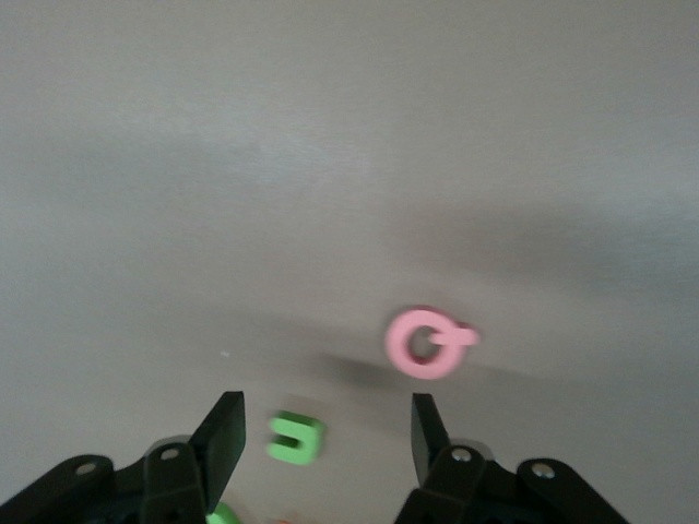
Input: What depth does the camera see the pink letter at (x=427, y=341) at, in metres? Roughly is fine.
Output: 0.20 m.
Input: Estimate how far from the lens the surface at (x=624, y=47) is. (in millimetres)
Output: 163 mm.
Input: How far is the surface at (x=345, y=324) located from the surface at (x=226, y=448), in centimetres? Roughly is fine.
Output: 8 cm.
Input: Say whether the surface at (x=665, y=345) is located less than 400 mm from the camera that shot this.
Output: Yes.
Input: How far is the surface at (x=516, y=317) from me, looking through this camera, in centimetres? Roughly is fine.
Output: 19 cm.
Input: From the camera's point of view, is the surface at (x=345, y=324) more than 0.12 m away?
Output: Yes.
